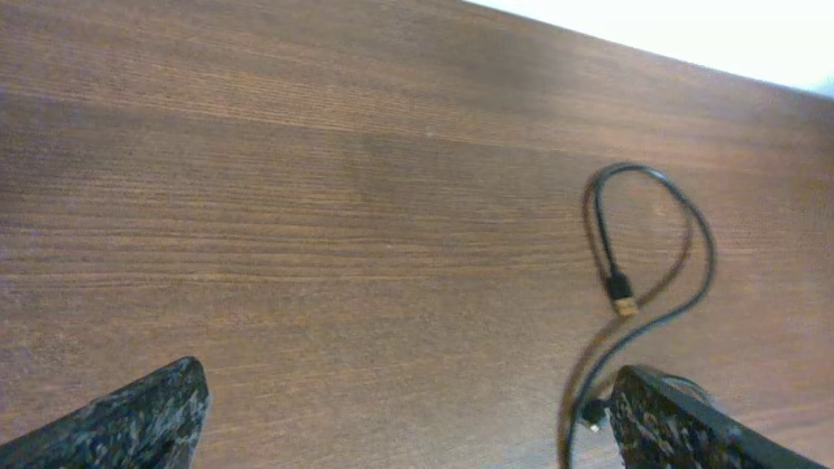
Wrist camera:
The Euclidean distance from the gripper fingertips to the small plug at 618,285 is 11.8 inches.
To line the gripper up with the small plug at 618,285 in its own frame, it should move 6.5 inches right and 4.6 inches down.
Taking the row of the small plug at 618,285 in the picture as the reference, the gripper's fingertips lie below it.
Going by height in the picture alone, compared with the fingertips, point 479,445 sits lower.
